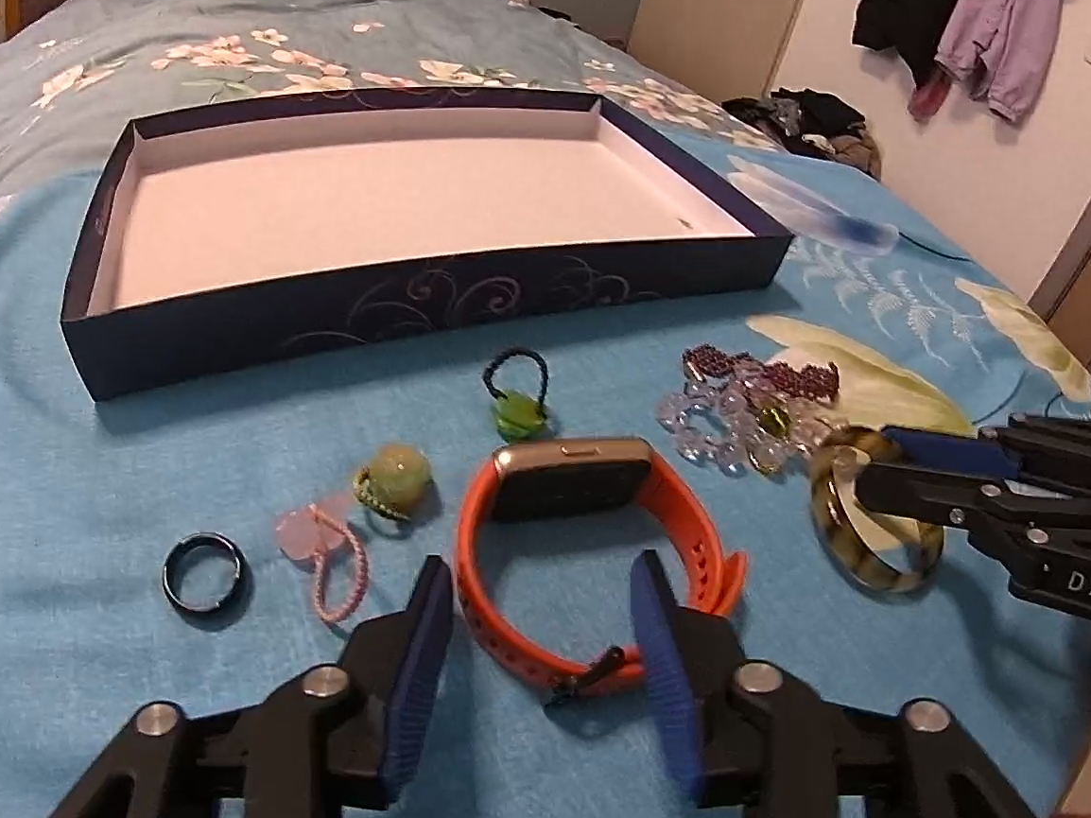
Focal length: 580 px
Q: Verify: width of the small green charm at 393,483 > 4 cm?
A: nope
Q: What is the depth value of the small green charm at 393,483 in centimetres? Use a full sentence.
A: The range from the camera to the small green charm at 393,483 is 14.2 cm.
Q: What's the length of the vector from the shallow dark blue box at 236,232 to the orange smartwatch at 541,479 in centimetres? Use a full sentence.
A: The shallow dark blue box at 236,232 and the orange smartwatch at 541,479 sit about 17.7 cm from each other.
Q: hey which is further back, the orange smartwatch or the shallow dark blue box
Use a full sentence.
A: Seen from the camera, of the orange smartwatch and the shallow dark blue box the further one is the shallow dark blue box.
